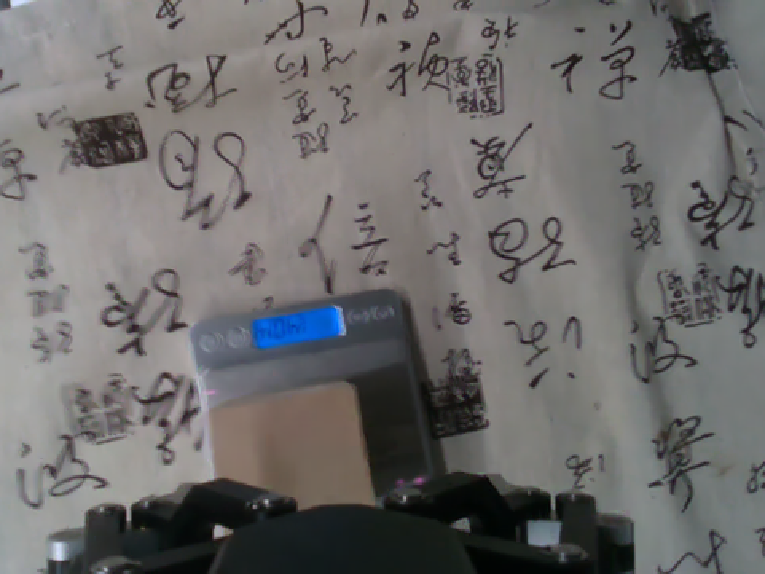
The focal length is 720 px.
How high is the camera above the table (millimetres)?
346 mm
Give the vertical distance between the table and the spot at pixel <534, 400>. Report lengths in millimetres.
0 mm
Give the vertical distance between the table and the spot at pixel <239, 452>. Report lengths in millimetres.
71 mm
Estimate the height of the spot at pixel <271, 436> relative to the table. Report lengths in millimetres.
71 mm
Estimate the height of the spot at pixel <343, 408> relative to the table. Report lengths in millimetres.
70 mm
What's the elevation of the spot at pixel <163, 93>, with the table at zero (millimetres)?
27 mm
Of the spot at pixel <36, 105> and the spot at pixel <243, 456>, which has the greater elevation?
The spot at pixel <243, 456>
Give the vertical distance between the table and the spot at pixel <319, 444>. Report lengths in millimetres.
71 mm
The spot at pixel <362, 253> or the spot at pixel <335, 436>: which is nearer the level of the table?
The spot at pixel <362, 253>
